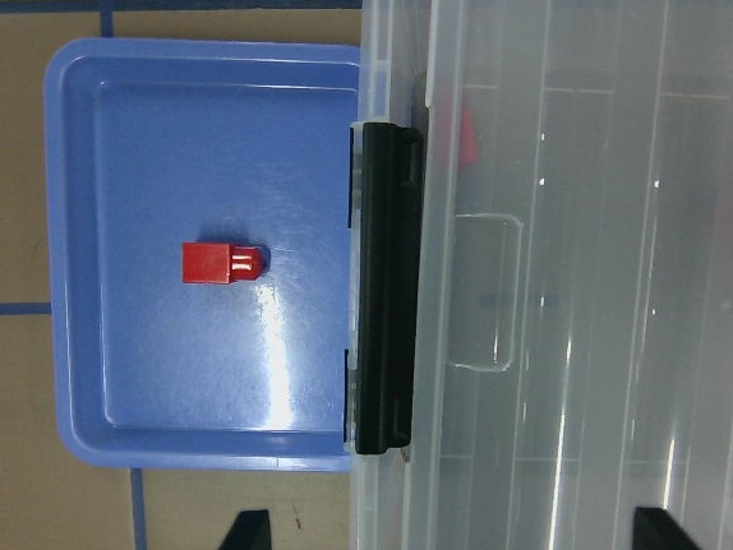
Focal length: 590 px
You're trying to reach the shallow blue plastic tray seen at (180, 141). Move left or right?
Left.
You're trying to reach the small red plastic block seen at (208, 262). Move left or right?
Left.
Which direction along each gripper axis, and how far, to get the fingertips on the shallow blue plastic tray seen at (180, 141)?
19.5 centimetres left, 15.3 centimetres up and 32.8 centimetres forward.
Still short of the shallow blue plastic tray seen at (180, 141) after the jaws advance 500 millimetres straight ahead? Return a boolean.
False
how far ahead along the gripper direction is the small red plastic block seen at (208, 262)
29.7 centimetres.
